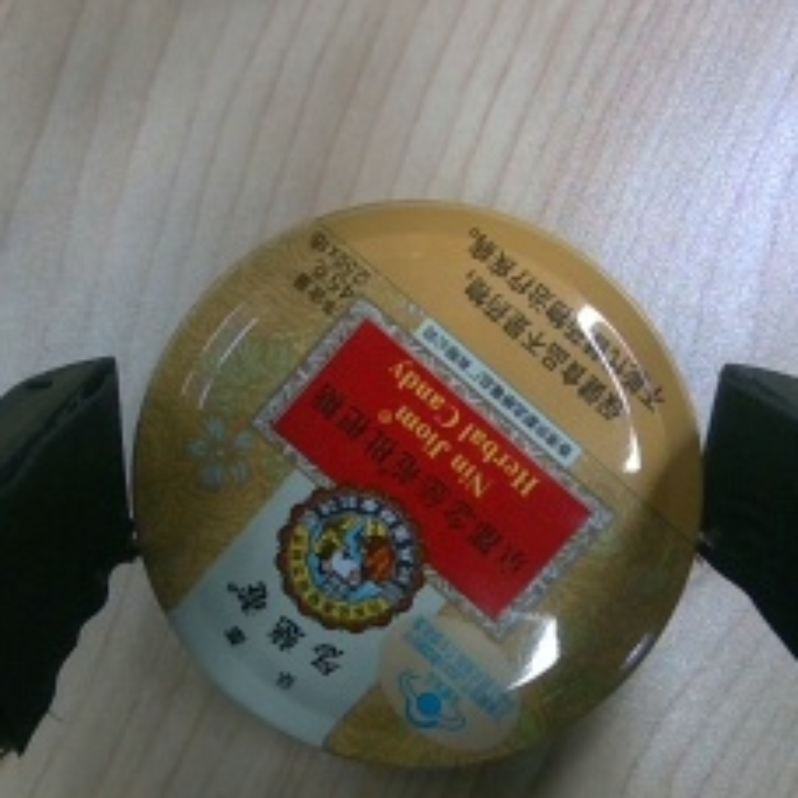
Question: I'd like the distance from the camera to the red label. A rough figure will do. Tell me briefly.
Answer: The camera is 3in from the red label.

